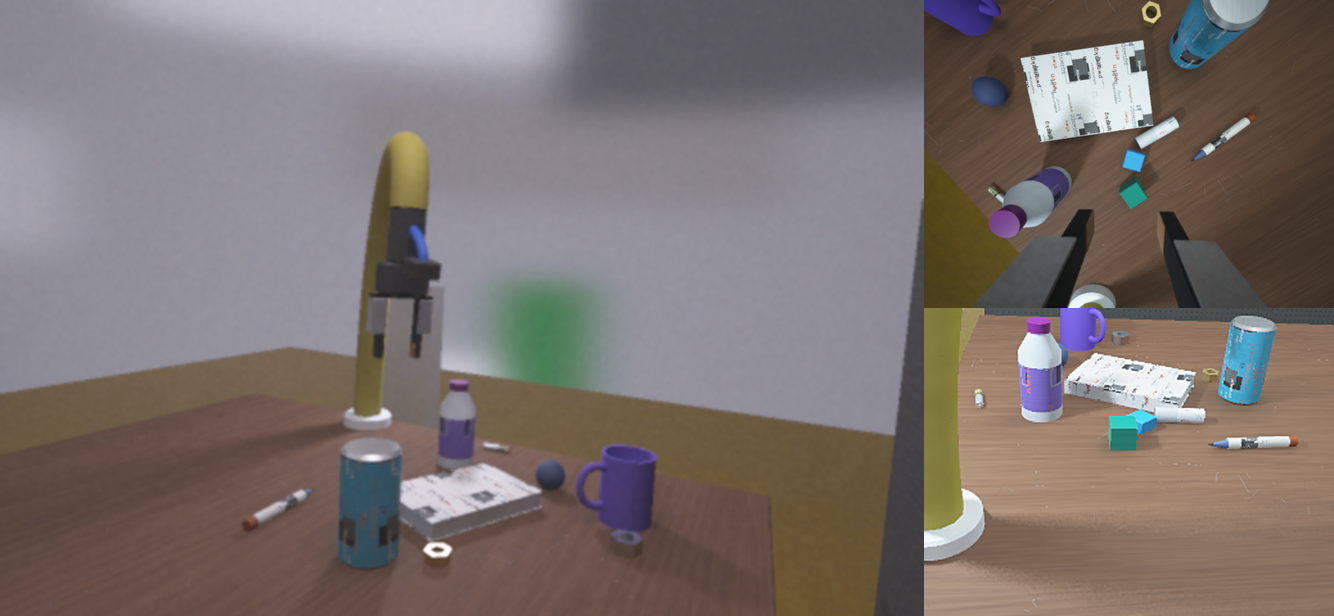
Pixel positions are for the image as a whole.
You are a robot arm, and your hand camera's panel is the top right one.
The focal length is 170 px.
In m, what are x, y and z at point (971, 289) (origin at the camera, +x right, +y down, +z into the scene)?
(-1.140, 0.978, 1.251)

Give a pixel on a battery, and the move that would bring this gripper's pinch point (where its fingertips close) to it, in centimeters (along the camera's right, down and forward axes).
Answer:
[1157, 132], offset (4.7, -8.2, 15.0)

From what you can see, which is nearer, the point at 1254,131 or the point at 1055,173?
the point at 1055,173

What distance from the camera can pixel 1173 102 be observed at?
11.32 inches

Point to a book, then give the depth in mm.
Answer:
(1089, 90), 259 mm

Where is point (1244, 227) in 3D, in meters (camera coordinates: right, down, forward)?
(0.220, 0.139, 0.329)

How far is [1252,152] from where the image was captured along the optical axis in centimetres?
30.6

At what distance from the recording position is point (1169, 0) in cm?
26.3

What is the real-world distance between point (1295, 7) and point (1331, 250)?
1.471ft

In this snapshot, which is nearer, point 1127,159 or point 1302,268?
point 1127,159

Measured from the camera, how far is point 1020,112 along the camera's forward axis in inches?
11.13

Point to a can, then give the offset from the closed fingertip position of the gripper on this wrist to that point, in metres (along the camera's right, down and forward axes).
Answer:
(1211,28), offset (0.083, -0.171, 0.046)

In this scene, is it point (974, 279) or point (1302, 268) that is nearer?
point (1302, 268)

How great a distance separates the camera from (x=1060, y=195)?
248mm

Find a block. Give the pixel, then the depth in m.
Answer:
[1133, 192], 0.276 m

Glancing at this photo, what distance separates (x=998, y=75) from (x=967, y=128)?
10.2cm

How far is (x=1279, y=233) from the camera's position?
33.4 centimetres

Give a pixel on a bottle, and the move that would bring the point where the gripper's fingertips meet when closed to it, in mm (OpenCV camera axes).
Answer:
[1030,202], offset (-109, 6, 72)

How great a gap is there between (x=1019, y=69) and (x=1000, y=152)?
0.458 ft

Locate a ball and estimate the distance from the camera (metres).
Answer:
[989,91], 0.239 metres

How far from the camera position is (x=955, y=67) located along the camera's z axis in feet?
0.882

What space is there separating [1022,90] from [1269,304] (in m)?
0.626

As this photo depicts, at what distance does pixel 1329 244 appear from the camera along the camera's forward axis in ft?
1.119
